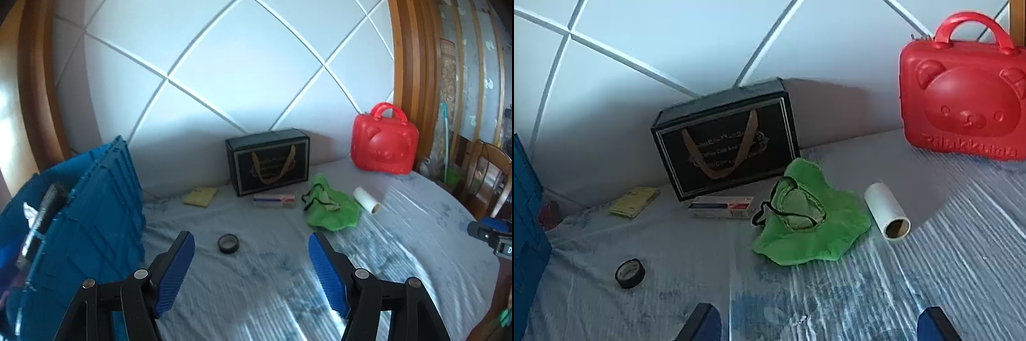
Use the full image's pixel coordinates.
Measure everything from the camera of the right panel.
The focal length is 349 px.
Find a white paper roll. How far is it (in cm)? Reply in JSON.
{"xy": [888, 210], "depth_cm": 52.9}
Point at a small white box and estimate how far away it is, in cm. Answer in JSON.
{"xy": [722, 208], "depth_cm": 63.9}
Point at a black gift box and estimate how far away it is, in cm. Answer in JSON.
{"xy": [726, 136], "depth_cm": 64.8}
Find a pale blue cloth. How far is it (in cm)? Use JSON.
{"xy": [1015, 290], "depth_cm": 41.8}
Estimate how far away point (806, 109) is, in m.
0.787
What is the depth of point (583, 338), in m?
0.450
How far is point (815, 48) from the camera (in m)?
0.704
